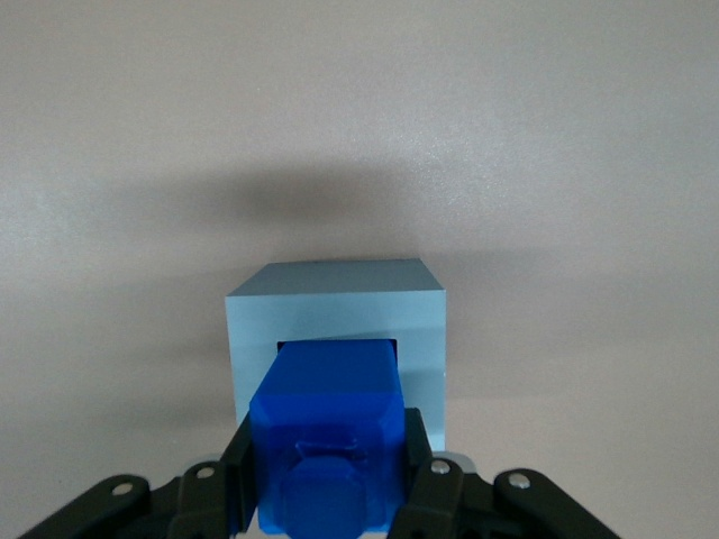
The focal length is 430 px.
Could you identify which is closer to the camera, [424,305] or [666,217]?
[424,305]

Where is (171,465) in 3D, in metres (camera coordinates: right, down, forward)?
(-0.126, 0.127, 0.279)

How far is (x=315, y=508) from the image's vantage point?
0.383 feet

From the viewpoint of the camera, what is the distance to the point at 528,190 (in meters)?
0.245

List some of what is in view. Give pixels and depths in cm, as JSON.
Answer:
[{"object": "brown table", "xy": [539, 147], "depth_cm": 24.1}]

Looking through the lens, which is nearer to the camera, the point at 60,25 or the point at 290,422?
the point at 290,422

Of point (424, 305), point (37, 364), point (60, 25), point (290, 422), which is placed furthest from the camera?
point (37, 364)

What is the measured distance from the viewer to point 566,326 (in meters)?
0.261

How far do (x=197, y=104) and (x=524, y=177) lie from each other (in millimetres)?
186

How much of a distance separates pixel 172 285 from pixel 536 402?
234 millimetres

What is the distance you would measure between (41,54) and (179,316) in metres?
0.160

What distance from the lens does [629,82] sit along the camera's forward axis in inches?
9.21

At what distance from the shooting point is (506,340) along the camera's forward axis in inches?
10.33

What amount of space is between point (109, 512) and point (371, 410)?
6.9 cm

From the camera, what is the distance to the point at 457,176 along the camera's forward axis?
244 mm

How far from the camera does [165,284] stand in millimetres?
256

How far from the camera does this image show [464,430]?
27.4cm

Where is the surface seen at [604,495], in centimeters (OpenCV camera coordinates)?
(15.9, 14.9, 28.3)
